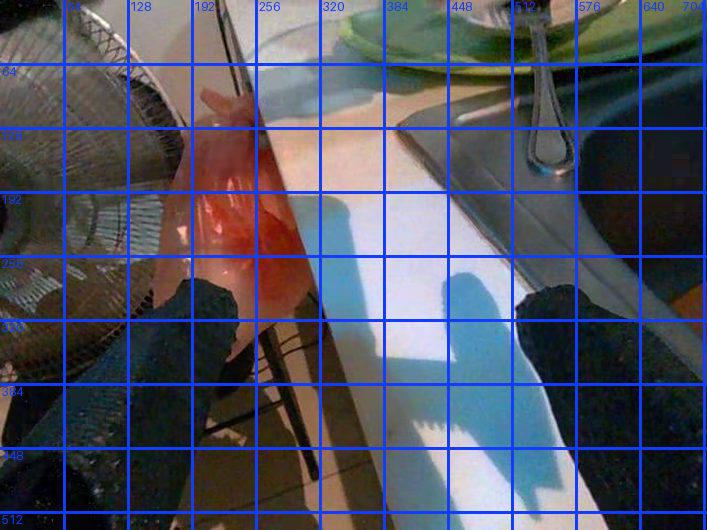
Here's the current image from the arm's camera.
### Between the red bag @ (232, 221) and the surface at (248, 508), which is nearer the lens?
the red bag @ (232, 221)

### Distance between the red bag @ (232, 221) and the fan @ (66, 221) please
20.5 cm

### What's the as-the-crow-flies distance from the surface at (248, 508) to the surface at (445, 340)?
82.7 cm

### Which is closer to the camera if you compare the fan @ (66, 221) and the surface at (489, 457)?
the surface at (489, 457)

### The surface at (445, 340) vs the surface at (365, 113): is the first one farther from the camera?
no

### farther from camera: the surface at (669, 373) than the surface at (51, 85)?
no

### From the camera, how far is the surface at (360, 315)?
15.7 cm

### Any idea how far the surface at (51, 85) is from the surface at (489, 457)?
53.5 cm

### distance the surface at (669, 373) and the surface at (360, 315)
10.2 cm

